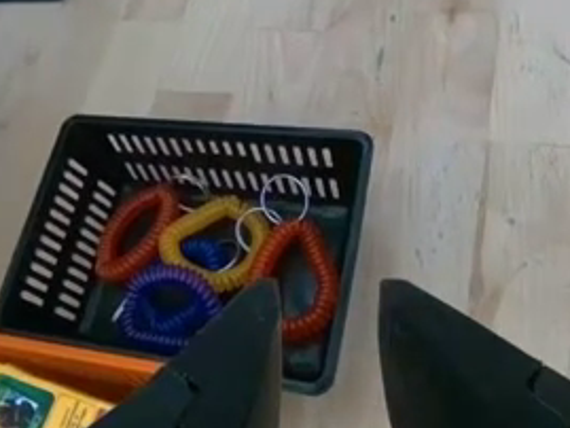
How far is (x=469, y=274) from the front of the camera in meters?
0.317

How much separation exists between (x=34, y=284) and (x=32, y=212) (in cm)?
3.4

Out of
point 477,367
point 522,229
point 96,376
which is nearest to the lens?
point 477,367

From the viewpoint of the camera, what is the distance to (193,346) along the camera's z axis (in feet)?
0.267

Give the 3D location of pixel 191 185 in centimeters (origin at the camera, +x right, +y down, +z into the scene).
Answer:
(-4.9, -1.5, 35.5)

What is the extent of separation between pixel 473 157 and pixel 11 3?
0.330 meters

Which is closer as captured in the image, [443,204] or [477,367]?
[477,367]

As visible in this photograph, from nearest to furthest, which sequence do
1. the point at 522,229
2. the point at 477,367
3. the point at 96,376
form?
the point at 477,367 < the point at 96,376 < the point at 522,229

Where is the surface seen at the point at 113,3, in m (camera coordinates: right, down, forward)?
(-0.113, -0.138, 0.440)

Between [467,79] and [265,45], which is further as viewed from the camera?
[265,45]

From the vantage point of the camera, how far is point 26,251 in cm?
31.2

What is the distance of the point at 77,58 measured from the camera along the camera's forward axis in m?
0.427

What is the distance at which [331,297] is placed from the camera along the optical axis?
31.1 centimetres

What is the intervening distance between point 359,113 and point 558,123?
3.87 inches

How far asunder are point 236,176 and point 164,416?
0.276 metres

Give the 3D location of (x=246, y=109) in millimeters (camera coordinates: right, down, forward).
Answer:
(-22, -59, 382)

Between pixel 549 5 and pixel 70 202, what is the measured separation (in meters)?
0.270

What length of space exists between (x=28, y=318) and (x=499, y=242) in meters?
0.220

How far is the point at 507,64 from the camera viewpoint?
0.356 meters

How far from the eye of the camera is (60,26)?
44.2 cm

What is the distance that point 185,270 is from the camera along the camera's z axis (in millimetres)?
317

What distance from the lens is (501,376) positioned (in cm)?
7.4
